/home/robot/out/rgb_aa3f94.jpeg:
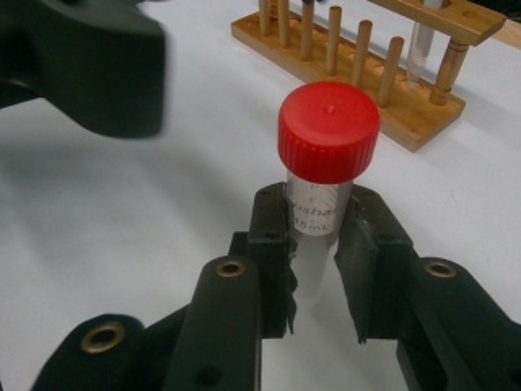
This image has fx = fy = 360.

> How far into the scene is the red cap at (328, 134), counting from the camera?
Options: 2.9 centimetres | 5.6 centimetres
5.6 centimetres
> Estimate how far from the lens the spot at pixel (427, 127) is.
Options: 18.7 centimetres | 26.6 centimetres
26.6 centimetres
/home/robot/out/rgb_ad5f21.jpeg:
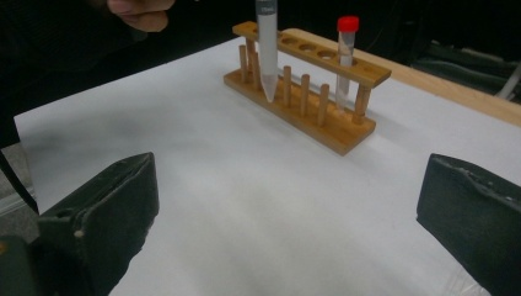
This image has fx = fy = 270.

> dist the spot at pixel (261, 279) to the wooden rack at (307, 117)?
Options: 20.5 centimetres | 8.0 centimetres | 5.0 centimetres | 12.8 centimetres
20.5 centimetres
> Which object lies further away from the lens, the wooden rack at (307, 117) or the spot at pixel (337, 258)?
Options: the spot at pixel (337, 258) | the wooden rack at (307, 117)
the wooden rack at (307, 117)
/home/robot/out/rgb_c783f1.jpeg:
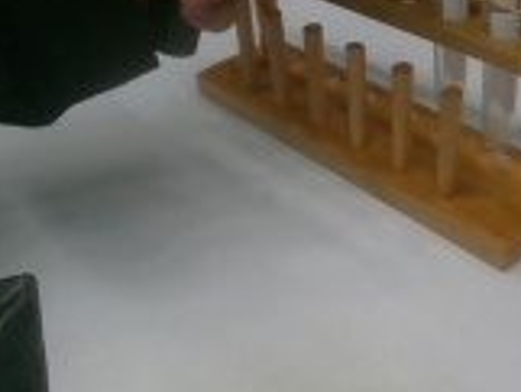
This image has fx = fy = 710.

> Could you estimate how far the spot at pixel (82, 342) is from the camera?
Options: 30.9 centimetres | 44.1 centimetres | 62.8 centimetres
30.9 centimetres
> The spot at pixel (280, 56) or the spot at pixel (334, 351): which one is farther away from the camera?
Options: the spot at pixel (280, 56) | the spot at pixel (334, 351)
the spot at pixel (280, 56)
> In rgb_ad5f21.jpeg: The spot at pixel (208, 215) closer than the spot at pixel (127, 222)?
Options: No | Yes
No
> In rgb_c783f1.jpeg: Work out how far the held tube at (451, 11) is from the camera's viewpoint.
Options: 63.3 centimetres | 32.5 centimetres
32.5 centimetres
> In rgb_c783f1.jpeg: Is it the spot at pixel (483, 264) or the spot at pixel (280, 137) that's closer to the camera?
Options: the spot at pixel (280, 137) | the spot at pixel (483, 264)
the spot at pixel (483, 264)
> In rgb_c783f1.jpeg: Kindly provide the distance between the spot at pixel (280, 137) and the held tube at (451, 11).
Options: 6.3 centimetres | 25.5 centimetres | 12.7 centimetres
12.7 centimetres
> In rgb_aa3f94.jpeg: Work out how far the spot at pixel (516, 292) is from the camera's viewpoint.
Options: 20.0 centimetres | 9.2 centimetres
20.0 centimetres
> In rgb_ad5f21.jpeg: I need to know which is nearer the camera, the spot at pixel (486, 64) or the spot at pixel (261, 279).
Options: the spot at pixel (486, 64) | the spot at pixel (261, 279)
the spot at pixel (261, 279)
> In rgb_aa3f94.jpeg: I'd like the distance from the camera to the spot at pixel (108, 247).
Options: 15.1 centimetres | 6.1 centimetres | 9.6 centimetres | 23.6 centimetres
23.6 centimetres
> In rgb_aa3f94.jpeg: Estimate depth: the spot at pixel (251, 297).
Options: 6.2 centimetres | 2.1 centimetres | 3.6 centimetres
6.2 centimetres
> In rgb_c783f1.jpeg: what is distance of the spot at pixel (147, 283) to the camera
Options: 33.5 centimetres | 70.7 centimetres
33.5 centimetres
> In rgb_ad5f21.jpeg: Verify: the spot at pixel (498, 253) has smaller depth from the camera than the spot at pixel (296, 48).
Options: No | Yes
Yes
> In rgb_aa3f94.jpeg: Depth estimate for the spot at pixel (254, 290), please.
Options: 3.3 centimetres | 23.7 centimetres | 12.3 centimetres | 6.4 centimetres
6.4 centimetres
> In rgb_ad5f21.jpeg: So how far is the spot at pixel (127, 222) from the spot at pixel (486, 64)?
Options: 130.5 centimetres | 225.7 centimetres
225.7 centimetres
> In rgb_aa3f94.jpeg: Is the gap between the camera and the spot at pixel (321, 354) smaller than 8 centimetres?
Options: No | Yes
No
